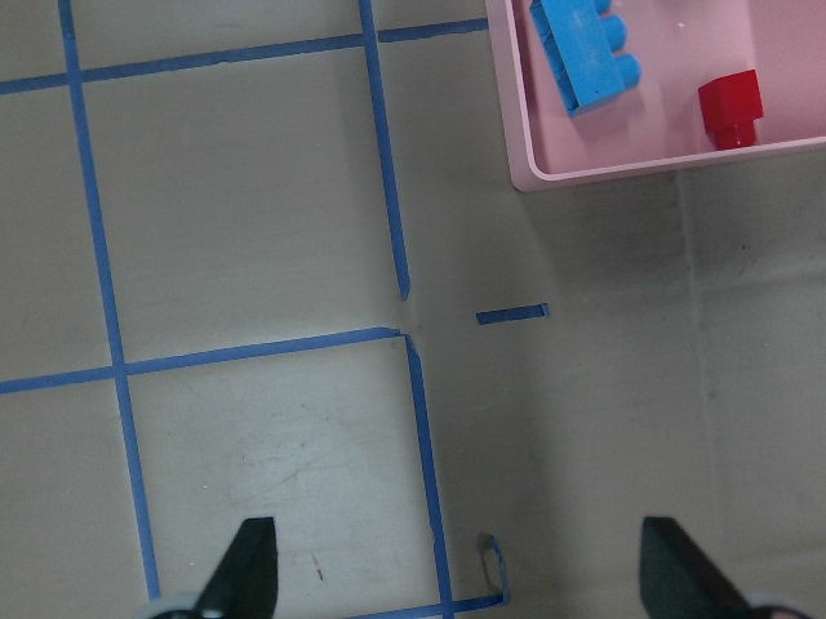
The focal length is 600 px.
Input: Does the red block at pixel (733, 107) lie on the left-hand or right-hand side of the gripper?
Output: right
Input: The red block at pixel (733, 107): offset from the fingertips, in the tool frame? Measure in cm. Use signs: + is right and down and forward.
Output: 23.1, -18.1, 32.8
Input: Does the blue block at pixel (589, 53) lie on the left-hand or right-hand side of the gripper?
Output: right
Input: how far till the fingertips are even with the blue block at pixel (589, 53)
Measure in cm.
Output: 32.6
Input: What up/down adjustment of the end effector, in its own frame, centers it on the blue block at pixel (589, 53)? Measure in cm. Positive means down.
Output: -22.1
